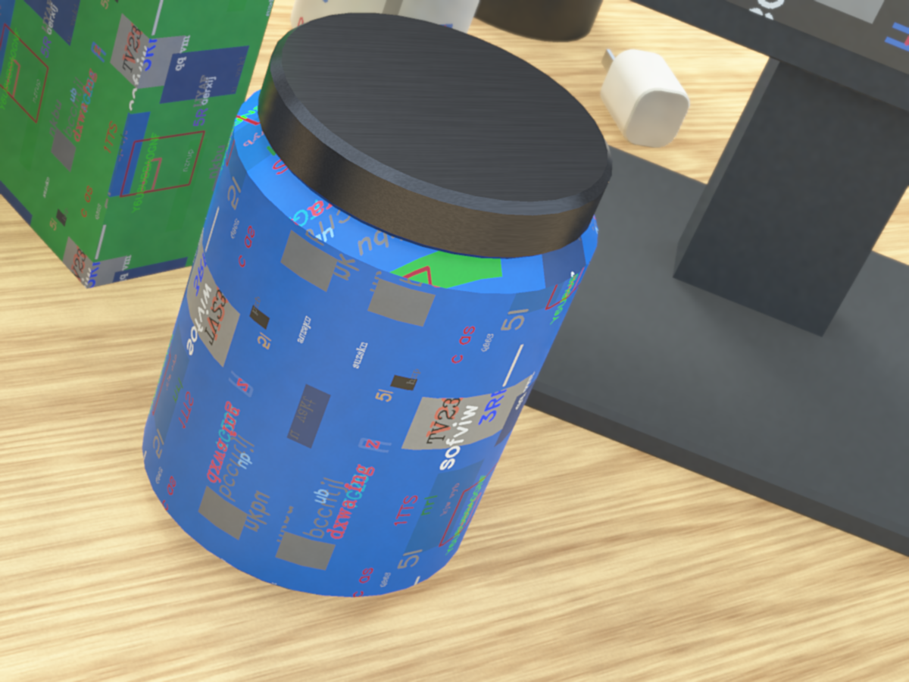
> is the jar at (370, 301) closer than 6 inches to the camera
no
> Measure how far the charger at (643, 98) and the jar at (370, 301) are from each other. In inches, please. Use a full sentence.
From the charger at (643, 98) to the jar at (370, 301) it is 13 inches.
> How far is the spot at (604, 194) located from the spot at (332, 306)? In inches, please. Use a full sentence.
The straight-line distance between the spot at (604, 194) and the spot at (332, 306) is 10 inches.
